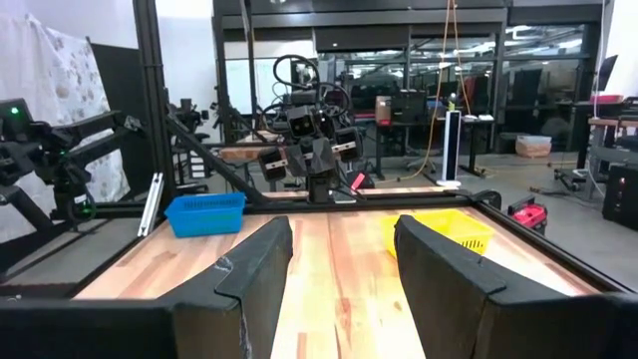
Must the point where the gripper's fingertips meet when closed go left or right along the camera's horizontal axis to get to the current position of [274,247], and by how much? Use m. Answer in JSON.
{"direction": "left", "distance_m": 0.021}

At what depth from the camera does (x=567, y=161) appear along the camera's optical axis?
4278 mm

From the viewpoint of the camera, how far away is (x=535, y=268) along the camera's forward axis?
49.6 cm

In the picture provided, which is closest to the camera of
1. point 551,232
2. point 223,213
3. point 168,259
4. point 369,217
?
point 168,259

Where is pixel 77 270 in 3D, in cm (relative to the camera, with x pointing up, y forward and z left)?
(-15.1, 52.1, 39.1)

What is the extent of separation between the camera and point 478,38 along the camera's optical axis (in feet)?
13.40

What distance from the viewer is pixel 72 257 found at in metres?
0.56

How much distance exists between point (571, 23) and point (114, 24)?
5.33 m

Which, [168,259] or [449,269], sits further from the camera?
[168,259]

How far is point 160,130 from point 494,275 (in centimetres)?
74.8

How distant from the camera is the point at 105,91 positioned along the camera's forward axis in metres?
2.32

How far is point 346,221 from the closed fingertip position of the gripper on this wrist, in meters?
0.60

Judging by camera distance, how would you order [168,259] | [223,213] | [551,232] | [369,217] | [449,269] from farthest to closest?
[551,232], [369,217], [223,213], [168,259], [449,269]

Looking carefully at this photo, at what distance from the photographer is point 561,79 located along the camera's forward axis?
172.68 inches

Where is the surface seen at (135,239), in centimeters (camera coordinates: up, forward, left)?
(-12.2, 63.3, 36.0)

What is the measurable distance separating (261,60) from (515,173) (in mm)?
3468

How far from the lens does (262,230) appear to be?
9.1cm

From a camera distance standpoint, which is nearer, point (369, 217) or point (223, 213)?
point (223, 213)

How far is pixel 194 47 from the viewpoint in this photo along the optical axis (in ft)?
10.80

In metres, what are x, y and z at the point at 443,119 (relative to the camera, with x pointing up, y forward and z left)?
(0.715, 3.968, -1.522)

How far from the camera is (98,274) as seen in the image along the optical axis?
0.51m

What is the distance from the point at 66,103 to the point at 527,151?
17.064ft

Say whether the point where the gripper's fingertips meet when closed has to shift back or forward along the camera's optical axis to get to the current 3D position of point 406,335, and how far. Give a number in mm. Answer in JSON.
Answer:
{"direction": "forward", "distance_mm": 255}

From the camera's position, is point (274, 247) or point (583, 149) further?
point (583, 149)

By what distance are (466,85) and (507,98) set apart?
2.303 feet

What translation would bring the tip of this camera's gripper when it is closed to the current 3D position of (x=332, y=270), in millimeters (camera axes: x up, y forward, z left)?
(-126, 398, -11)

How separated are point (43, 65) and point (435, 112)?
3573 millimetres
